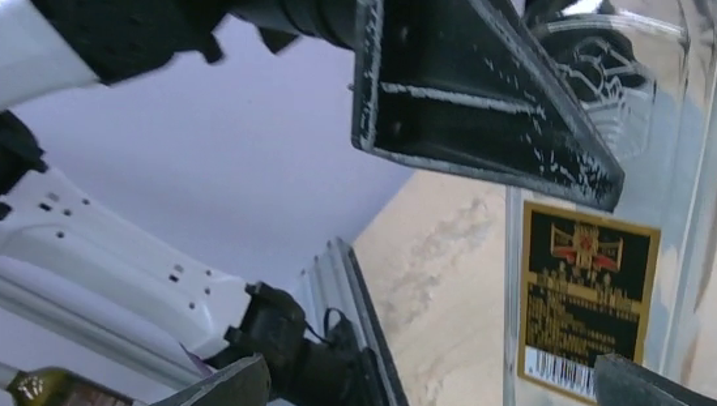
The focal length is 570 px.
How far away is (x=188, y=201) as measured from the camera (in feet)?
2.63

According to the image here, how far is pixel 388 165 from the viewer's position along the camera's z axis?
2.663 ft

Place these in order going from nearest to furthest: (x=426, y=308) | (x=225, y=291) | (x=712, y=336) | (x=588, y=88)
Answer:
1. (x=588, y=88)
2. (x=712, y=336)
3. (x=225, y=291)
4. (x=426, y=308)

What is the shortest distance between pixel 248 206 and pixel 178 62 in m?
0.21

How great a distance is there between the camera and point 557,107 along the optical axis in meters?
0.16

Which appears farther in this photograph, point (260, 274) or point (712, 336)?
point (260, 274)

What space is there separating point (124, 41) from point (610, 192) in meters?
0.22

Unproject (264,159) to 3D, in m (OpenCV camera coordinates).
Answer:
(-0.123, -0.057, 0.790)

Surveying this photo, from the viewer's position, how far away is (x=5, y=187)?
17.77 inches

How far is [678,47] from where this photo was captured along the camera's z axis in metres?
0.14

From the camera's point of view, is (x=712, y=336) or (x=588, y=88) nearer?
(x=588, y=88)

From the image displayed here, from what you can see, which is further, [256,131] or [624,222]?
[256,131]

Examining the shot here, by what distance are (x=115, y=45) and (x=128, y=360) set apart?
67.4cm

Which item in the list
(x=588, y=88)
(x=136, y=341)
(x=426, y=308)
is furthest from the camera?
(x=136, y=341)

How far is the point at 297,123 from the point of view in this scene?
2.542 ft

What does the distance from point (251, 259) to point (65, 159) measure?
26.2cm

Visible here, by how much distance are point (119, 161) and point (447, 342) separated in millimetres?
492

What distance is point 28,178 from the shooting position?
0.46 m

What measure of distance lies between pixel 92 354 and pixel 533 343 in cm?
81.3

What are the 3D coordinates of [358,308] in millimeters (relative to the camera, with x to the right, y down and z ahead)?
(2, 126, 678)

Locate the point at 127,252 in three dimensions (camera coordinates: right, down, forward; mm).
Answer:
(-183, 40, 483)

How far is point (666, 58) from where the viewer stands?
0.14 metres

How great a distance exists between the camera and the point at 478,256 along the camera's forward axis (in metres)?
0.55
